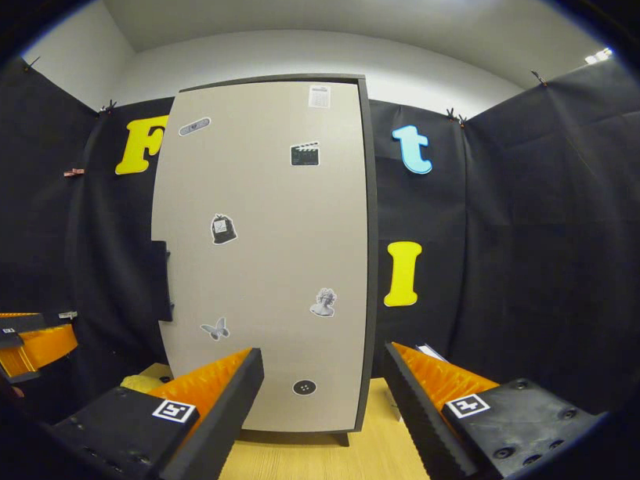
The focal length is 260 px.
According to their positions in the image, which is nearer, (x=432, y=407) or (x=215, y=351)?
(x=432, y=407)

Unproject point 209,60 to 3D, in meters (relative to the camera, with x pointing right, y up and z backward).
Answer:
(-0.504, 0.933, -0.778)

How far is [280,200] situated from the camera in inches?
13.18

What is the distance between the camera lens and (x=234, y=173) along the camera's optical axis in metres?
0.336

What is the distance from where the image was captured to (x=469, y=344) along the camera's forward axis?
2.459 feet

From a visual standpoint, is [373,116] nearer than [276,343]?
No

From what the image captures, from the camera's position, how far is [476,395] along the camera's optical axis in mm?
66

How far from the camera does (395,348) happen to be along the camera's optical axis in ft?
0.433

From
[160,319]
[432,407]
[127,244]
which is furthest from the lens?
[127,244]

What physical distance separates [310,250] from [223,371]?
0.237 metres

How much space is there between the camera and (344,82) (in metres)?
0.336

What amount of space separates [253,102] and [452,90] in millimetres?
1117

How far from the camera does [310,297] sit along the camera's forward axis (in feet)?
1.098

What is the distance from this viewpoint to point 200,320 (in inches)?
13.17

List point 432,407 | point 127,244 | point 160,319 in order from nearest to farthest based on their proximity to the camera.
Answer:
point 432,407
point 160,319
point 127,244

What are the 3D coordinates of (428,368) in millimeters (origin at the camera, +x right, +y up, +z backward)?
(54, -73, -102)

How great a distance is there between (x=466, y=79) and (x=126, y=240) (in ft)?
5.990

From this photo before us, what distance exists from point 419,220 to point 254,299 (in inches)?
28.10

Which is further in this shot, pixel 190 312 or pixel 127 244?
pixel 127 244

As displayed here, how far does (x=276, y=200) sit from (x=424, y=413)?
0.316 meters

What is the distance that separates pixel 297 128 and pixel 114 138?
3.138 ft

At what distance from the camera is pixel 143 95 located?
2.424 ft

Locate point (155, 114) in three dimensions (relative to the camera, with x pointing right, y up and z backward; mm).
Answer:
(-661, 571, -726)
